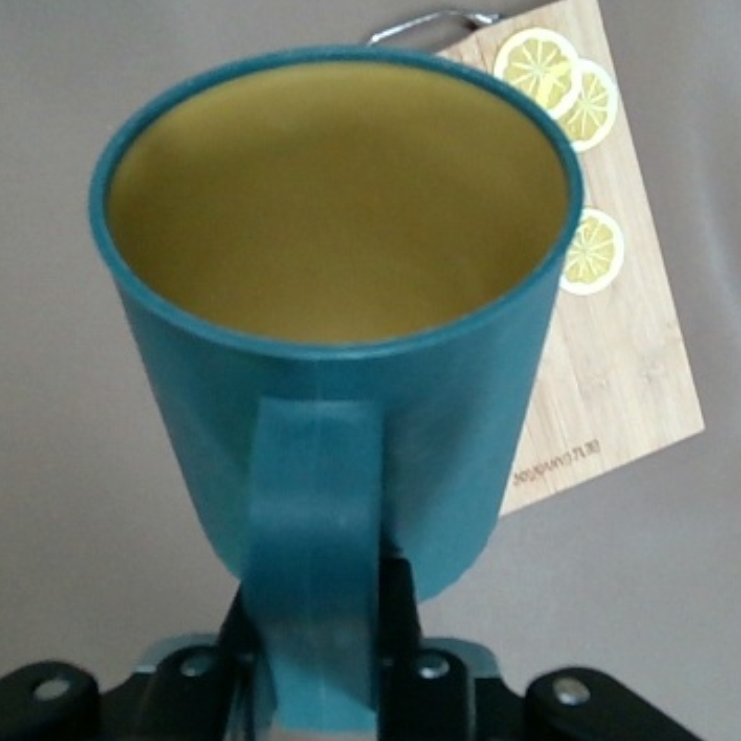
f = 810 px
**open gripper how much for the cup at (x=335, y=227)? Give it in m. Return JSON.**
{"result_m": 0.068}

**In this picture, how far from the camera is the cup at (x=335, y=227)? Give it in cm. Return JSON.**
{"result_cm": 18.4}

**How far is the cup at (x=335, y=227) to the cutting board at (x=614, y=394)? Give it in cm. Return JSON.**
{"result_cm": 45.3}

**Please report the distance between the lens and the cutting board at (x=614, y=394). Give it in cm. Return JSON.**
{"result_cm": 59.3}

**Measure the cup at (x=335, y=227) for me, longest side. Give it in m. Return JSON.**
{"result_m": 0.107}

